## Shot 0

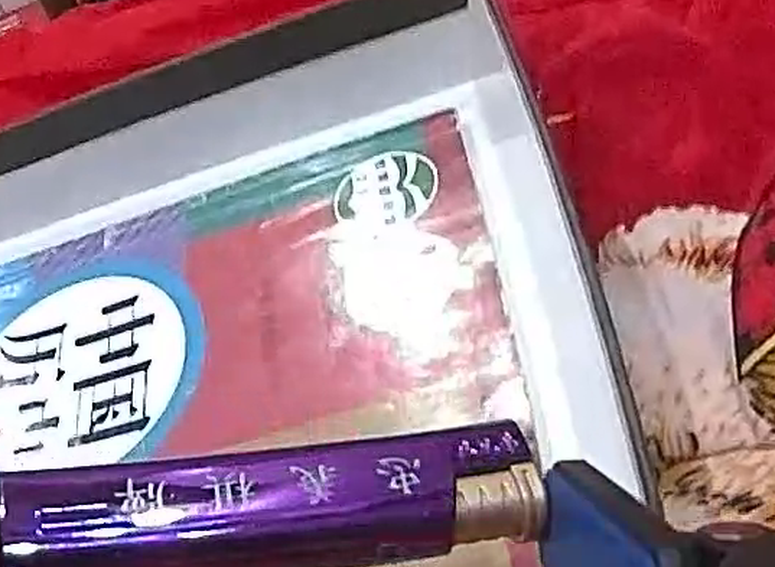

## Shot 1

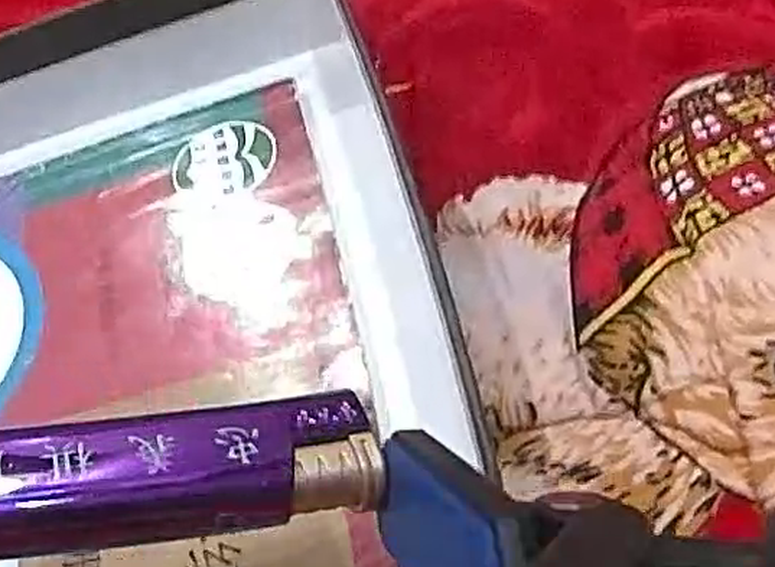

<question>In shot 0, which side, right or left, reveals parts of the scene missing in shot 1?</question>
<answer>Left</answer>
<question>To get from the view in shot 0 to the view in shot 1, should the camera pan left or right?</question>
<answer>Right</answer>
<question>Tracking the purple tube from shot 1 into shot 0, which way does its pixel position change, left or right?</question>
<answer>Right</answer>
